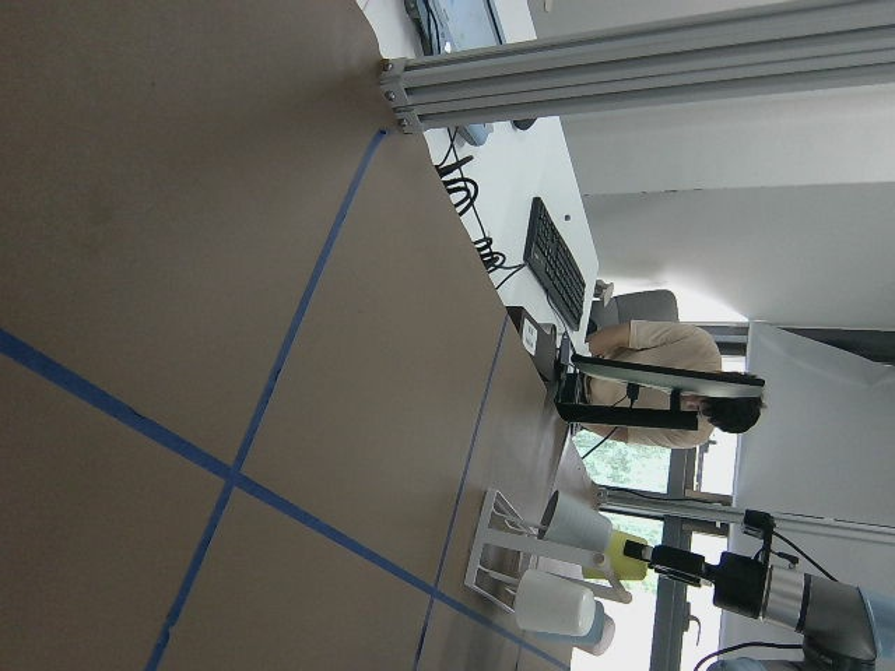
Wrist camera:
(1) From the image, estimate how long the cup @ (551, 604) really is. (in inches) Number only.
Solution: 3.8
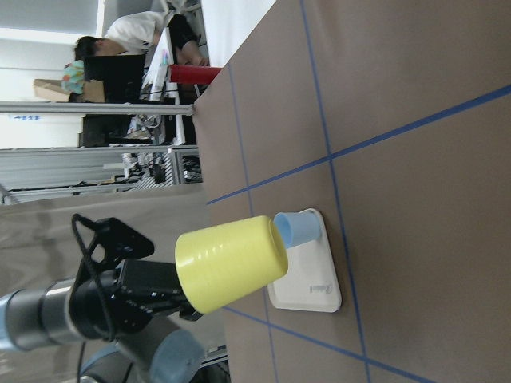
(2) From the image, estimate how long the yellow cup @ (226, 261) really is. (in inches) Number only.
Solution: 4.4
